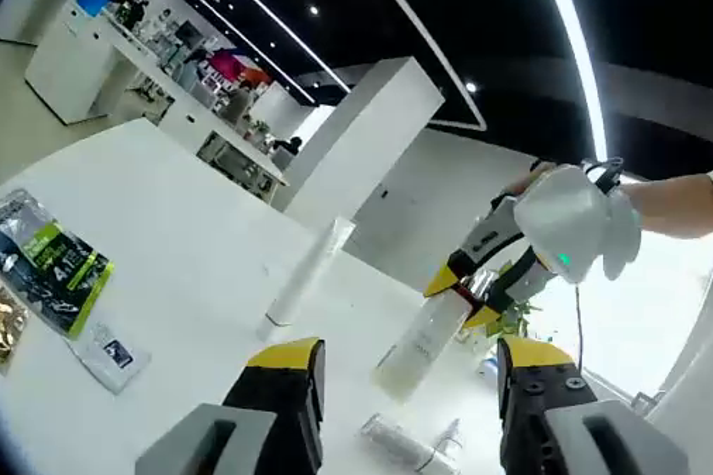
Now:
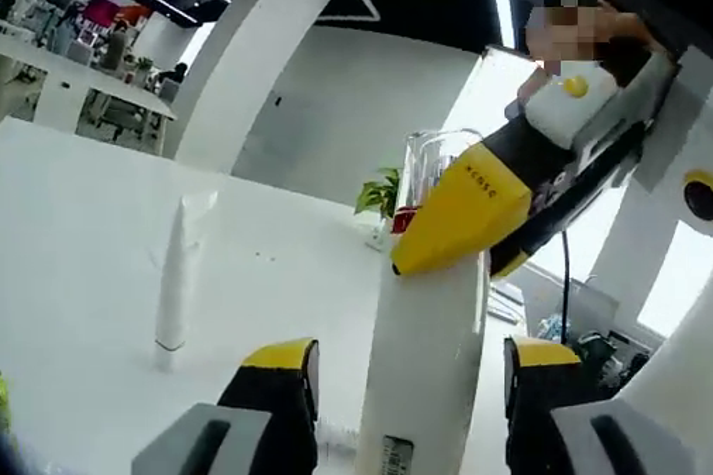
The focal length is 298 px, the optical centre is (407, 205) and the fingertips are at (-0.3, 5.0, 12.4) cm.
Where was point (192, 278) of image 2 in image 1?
[313, 283]
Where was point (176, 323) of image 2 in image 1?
[293, 305]
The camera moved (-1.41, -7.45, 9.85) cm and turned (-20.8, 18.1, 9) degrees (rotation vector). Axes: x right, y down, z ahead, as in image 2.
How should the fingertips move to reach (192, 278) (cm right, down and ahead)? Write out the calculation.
Same point in image 1: (313, 283)
Lens distortion: too large to triangulate
Estimated depth: about 19.9 cm
Right of the camera: about -18.3 cm
Down from the camera: about 6.2 cm
From the fingertips = (right, down, depth) - fingertips = (-18.3, 6.2, 19.9) - (-0.3, 5.0, 12.4) = (-18.0, 1.2, 7.5) cm
Would the fingertips close on that exact spot? no
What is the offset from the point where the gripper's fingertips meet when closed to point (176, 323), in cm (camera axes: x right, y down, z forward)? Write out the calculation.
Same point in image 1: (293, 305)
Lens distortion: too large to triangulate
Estimated depth: about 18.6 cm
Right of the camera: about -20.2 cm
Down from the camera: about 10.3 cm
From the fingertips = (right, down, depth) - fingertips = (-20.2, 10.3, 18.6) - (-0.3, 5.0, 12.4) = (-19.9, 5.3, 6.2) cm
Would the fingertips close on that exact spot? no
